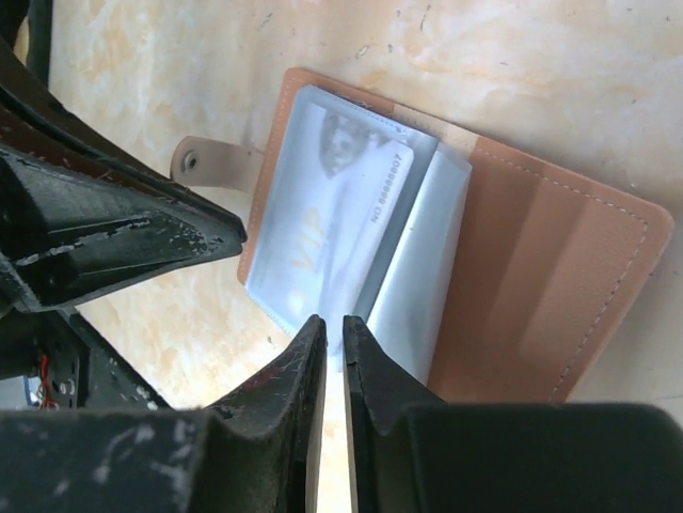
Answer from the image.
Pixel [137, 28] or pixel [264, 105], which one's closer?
Pixel [264, 105], by the look of it.

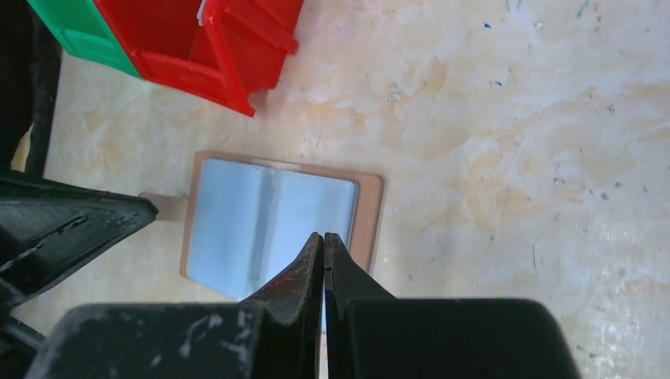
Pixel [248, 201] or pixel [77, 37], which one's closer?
Pixel [248, 201], by the look of it.

